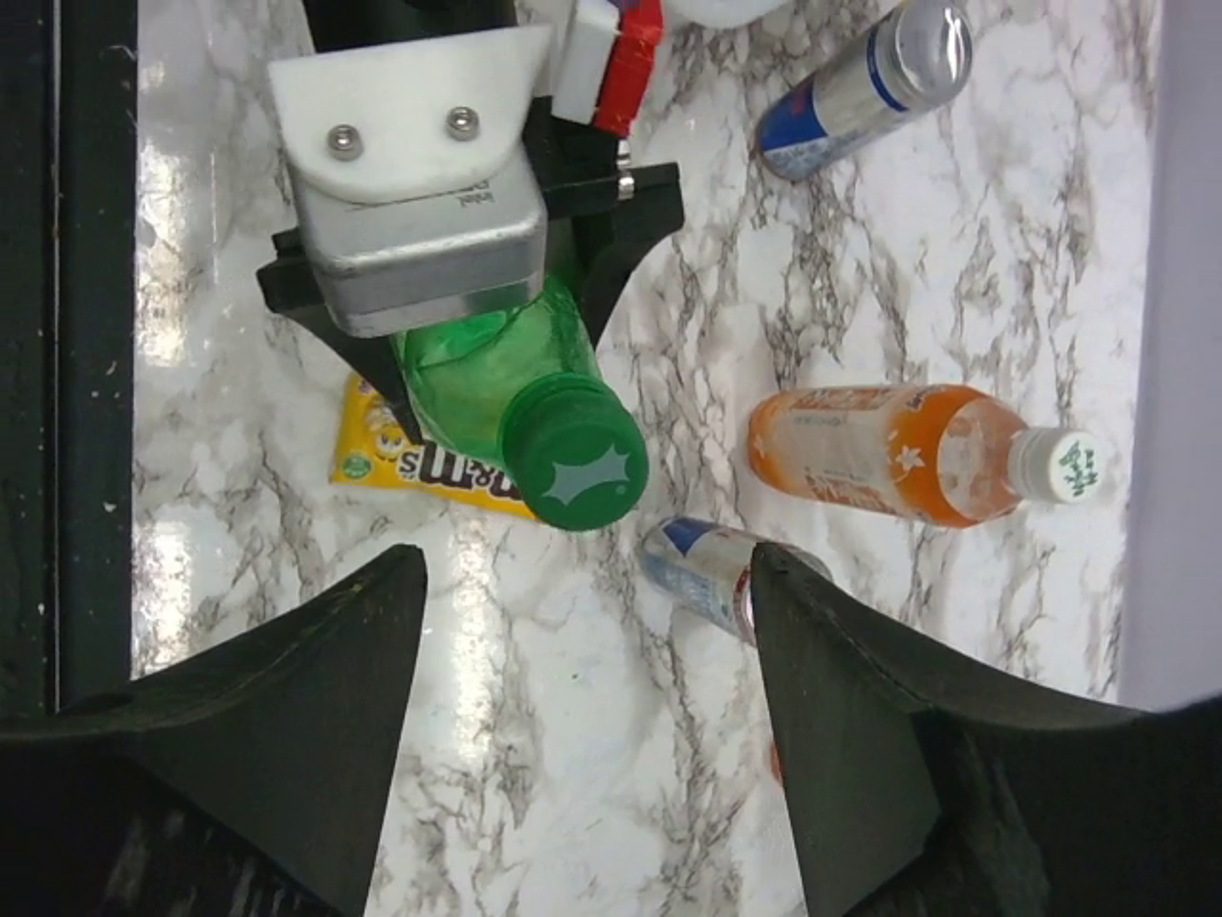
If the image centre were the origin and the x-axis pointed right, would the white cap at 1054,463's x value be positive or negative?

positive

Flicking between left and right images of a stereo camera here, which would appear to jump more: the orange bottle at 936,453 or the green bottle at 506,386?

the green bottle

If something is placed just right of the dark green cap at 575,453 in the picture, is it on the side of the dark green cap at 575,453 that faces the white cap at 1054,463?

yes

For the quickest grab of the orange bottle at 936,453, should the gripper parked at the right or left edge of the picture be used?

right

A rope from the camera is just long enough to reach the orange bottle at 936,453. Would it reach the dark green cap at 575,453 too?

yes

Suppose the image were accidentally flipped horizontally. Would the orange bottle at 936,453 then show up to the left or right of the green bottle at 506,386?

left

